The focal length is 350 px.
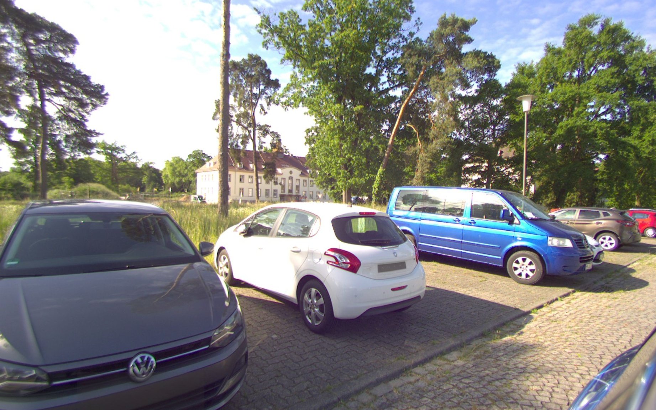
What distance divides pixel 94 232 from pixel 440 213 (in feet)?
23.8

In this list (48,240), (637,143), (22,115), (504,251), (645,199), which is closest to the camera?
(48,240)

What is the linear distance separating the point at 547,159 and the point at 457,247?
42.9m

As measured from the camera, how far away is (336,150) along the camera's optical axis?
41.2 meters

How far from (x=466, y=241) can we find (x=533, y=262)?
1.41m

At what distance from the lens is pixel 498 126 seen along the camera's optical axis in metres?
47.5

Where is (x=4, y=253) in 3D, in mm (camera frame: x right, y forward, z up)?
(-2365, 2533, -340)

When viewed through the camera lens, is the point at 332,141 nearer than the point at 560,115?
Yes

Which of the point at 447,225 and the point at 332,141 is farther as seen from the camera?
the point at 332,141

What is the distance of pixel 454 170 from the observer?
51.2m

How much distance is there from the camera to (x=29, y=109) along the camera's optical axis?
108 ft

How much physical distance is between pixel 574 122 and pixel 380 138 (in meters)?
27.2

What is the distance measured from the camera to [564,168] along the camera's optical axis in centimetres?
4787

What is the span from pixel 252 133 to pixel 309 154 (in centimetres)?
2175

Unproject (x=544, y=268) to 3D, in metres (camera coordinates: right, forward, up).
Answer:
(4.30, 7.12, -1.20)

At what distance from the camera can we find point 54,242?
3501 mm

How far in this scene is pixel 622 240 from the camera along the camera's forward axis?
526 inches

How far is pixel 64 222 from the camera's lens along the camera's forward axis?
140 inches

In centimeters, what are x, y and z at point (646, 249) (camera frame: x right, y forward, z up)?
(1212, 1374, -163)

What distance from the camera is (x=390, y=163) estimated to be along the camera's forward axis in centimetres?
4075

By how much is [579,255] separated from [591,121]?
47.8 metres

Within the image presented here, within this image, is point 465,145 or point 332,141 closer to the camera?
point 332,141

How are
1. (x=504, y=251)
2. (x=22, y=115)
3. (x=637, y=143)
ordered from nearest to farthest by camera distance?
(x=504, y=251)
(x=22, y=115)
(x=637, y=143)
